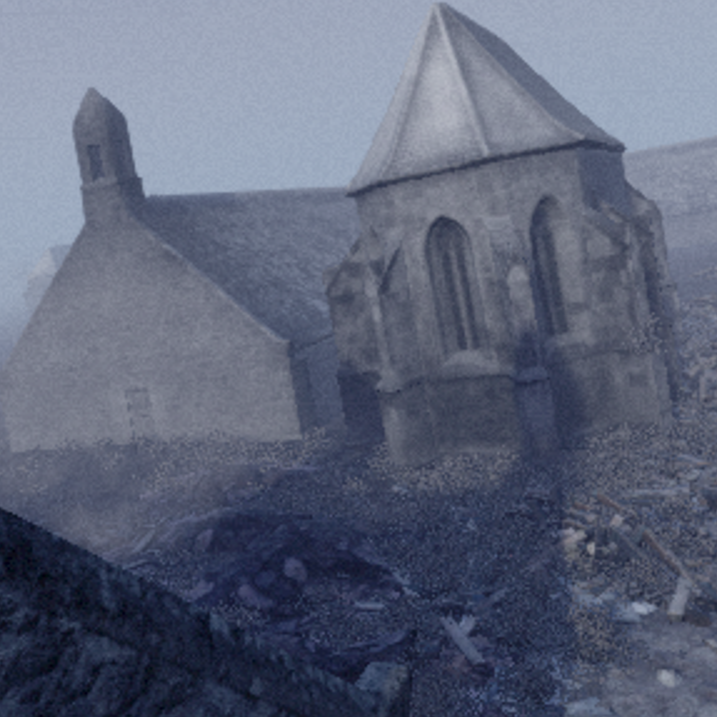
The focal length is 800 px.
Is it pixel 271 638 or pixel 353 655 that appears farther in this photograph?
pixel 271 638

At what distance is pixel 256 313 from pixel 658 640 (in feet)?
59.8

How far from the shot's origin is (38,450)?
31.5 m

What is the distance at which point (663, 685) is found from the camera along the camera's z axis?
1100cm

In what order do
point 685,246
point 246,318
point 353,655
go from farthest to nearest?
point 685,246
point 246,318
point 353,655

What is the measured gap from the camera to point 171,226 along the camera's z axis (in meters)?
29.5

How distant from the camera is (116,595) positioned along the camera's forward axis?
3.64 metres

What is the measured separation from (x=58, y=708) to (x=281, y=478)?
1833cm

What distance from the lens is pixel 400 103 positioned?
21.3 metres

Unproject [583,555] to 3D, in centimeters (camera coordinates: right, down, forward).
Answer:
(368, 319, 1400)

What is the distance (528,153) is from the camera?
19.6m

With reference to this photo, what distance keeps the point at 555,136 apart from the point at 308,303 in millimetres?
12974

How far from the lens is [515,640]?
1211cm

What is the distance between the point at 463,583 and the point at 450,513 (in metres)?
2.96

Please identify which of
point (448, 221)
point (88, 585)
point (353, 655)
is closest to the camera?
point (88, 585)

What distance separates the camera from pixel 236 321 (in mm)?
26704

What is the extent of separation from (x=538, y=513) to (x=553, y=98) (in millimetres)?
14524

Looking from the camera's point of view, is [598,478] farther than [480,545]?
Yes

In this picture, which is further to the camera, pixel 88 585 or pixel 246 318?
pixel 246 318

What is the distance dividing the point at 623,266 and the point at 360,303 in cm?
724

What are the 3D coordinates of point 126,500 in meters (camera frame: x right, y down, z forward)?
(-6.69, 3.95, 22.95)

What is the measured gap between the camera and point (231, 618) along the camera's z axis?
13888mm

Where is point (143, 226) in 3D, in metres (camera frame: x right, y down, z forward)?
(-7.78, -4.83, 27.95)
